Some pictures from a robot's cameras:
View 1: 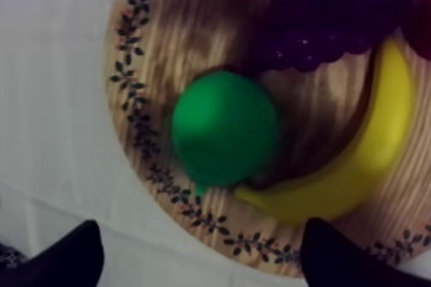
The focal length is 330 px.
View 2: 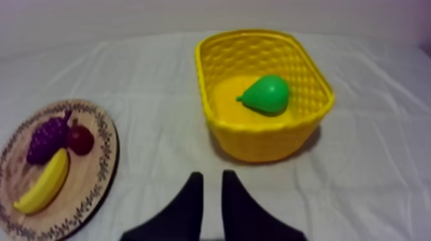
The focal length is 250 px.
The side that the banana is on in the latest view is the left.
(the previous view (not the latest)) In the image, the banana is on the right.
